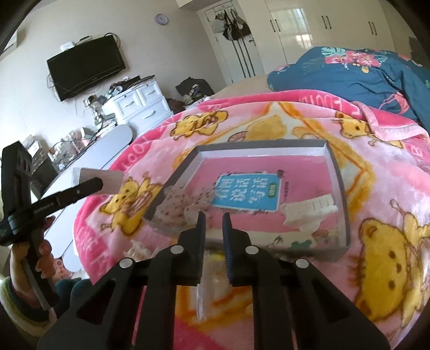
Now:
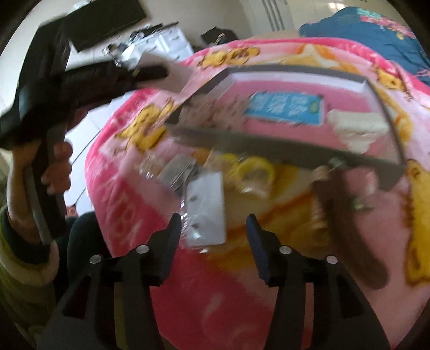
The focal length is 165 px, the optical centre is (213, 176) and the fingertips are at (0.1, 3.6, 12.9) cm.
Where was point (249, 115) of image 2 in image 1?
[215, 206]
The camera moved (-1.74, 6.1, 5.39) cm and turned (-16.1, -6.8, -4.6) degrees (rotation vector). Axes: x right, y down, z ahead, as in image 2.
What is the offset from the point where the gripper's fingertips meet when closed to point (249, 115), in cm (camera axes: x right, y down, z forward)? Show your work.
In image 1: (215, 206)
Lens distortion: too large to triangulate
Depth ≈ 22.9 cm
Right of the camera ≈ 5.3 cm
Down from the camera ≈ -9.2 cm
From the fingertips = (right, down, depth) - fingertips = (5.3, -9.2, 22.9) - (0.1, 3.6, 12.9) = (5.2, -12.8, 10.0) cm
Would the fingertips close on that exact spot? no
